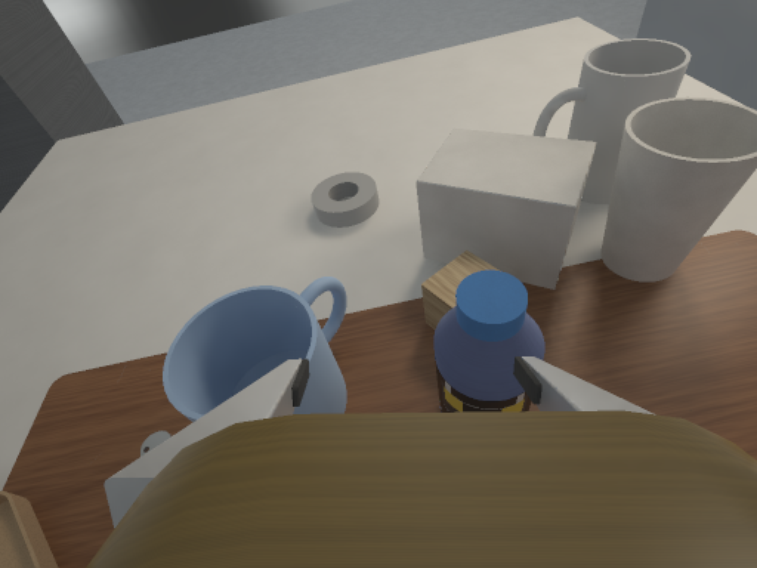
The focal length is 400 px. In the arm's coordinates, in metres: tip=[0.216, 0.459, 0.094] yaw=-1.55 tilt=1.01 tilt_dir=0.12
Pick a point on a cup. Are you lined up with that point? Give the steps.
Cup: at (674, 187)
Going straight down, the gripper lands at: (435, 493)
Offset right in the picture ≈ 0.158 m
Offset up in the picture ≈ 0.133 m
Picture right, in the arm's axes = (cos(yaw), sin(yaw)) = (cos(-1.55), sin(-1.55)) = (0.021, -1.000)
Picture up, in the arm's axes = (-sin(yaw), cos(yaw)) = (1.000, 0.021)
Move = offset right × picture right + offset up × picture up = 0.158 × (0.021, -1.000) + 0.133 × (1.000, 0.021) = (0.136, -0.155) m
Target = tip + move = (0.216, 0.459) + (0.136, -0.155) = (0.352, 0.304) m
Distance to move = √(0.136² + (-0.155)²) = 0.206 m
Lined up (within 0.02 m)? 0.206 ≥ 0.02, so no
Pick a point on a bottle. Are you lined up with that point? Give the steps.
Bottle: at (485, 345)
Going straight down, the gripper lands at: (435, 493)
Offset right in the picture ≈ 0.031 m
Offset up in the picture ≈ 0.033 m
Picture right, in the arm's axes = (cos(yaw), sin(yaw)) = (cos(-1.55), sin(-1.55)) = (0.021, -1.000)
Picture up, in the arm's axes = (-sin(yaw), cos(yaw)) = (1.000, 0.021)
Move = offset right × picture right + offset up × picture up = 0.031 × (0.021, -1.000) + 0.033 × (1.000, 0.021) = (0.034, -0.030) m
Target = tip + move = (0.216, 0.459) + (0.034, -0.030) = (0.250, 0.429) m
Distance to move = √(0.034² + (-0.030)²) = 0.045 m
Lined up (within 0.02 m)? 0.045 ≥ 0.02, so no
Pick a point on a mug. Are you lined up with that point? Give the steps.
Mug: at (255, 348)
Going straight down, the gripper lands at: (435, 493)
Offset right in the picture ≈ -0.120 m
Offset up in the picture ≈ 0.098 m
Picture right, in the arm's axes = (cos(yaw), sin(yaw)) = (cos(-1.55), sin(-1.55)) = (0.021, -1.000)
Picture up, in the arm's axes = (-sin(yaw), cos(yaw)) = (1.000, 0.021)
Move = offset right × picture right + offset up × picture up = -0.120 × (0.021, -1.000) + 0.098 × (1.000, 0.021) = (0.095, 0.122) m
Target = tip + move = (0.216, 0.459) + (0.095, 0.122) = (0.311, 0.581) m
Distance to move = √(0.095² + 0.122²) = 0.155 m
Lined up (within 0.02 m)? 0.155 ≥ 0.02, so no
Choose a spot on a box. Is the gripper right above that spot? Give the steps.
Box: at (504, 201)
Going straight down, the gripper lands at: (435, 493)
Offset right in the picture ≈ 0.067 m
Offset up in the picture ≈ 0.159 m
Picture right, in the arm's axes = (cos(yaw), sin(yaw)) = (cos(-1.55), sin(-1.55)) = (0.021, -1.000)
Picture up, in the arm's axes = (-sin(yaw), cos(yaw)) = (1.000, 0.021)
Move = offset right × picture right + offset up × picture up = 0.067 × (0.021, -1.000) + 0.159 × (1.000, 0.021) = (0.160, -0.064) m
Target = tip + move = (0.216, 0.459) + (0.160, -0.064) = (0.376, 0.395) m
Distance to move = √(0.160² + (-0.064)²) = 0.172 m
Lined up (within 0.02 m)? 0.172 ≥ 0.02, so no
